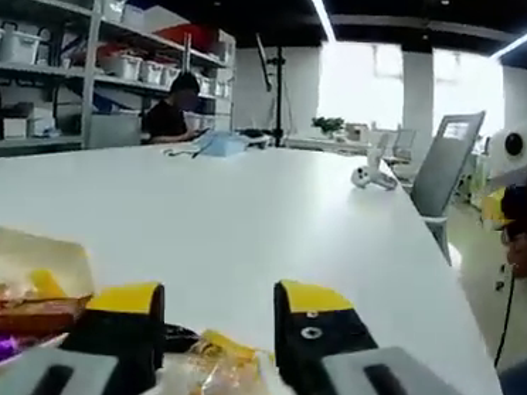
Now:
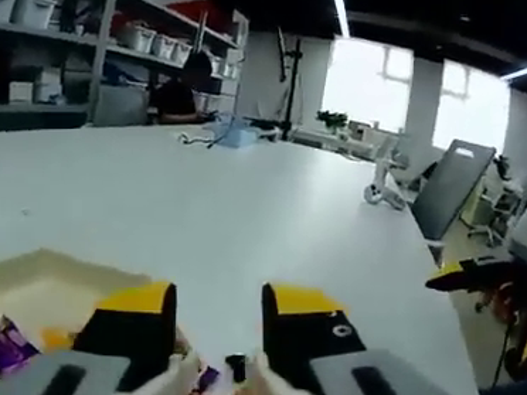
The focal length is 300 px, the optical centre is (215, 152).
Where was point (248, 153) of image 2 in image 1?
[237, 161]
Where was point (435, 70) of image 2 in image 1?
[425, 60]
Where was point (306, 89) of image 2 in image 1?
[297, 98]
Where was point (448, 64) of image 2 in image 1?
[437, 52]
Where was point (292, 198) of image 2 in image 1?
[272, 189]
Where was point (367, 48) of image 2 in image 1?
[355, 50]
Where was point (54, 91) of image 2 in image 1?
[47, 125]
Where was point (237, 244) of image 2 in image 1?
[199, 228]
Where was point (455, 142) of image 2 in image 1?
[446, 118]
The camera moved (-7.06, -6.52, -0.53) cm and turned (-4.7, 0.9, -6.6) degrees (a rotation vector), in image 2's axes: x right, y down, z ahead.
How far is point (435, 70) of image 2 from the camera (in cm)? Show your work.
Match in image 1: (425, 60)
Lens distortion: too large to triangulate
Depth by eye ≈ 427.2 cm
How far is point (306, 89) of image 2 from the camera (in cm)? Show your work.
Match in image 1: (297, 98)
Lens distortion: too large to triangulate
Depth by eye ≈ 544.5 cm
